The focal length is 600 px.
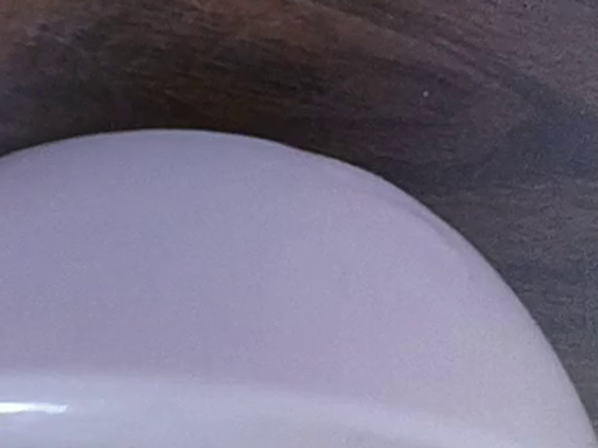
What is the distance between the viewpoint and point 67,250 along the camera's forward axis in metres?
0.054

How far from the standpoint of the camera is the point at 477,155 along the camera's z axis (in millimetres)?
97

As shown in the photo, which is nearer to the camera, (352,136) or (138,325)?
(138,325)

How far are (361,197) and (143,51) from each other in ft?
0.126

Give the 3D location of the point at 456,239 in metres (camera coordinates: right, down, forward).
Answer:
(0.024, 0.003, 0.091)

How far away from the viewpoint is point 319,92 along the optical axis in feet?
0.294

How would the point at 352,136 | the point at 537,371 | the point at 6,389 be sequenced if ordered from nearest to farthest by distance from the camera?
the point at 6,389 → the point at 537,371 → the point at 352,136

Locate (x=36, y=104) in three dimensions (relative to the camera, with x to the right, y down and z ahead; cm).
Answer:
(-4.0, -1.8, 8.3)

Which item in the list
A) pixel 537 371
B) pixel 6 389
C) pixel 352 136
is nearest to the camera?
pixel 6 389

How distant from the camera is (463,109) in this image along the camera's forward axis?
0.094 meters

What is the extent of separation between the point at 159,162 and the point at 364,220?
1.01 inches

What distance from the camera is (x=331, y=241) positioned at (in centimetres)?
6.3

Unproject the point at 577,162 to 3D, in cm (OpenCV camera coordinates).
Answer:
(5.1, -1.0, 10.1)

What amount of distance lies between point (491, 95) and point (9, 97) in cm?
7.7

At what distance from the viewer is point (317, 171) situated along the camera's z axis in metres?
0.081

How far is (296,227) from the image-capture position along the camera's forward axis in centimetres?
6.3

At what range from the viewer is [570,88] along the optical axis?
9.7cm

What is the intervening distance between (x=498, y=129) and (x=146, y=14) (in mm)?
60

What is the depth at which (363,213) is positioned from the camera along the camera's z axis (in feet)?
0.240

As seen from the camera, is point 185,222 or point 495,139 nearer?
point 185,222

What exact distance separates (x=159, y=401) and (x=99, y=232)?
0.021m

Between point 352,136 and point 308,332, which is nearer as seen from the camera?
point 308,332
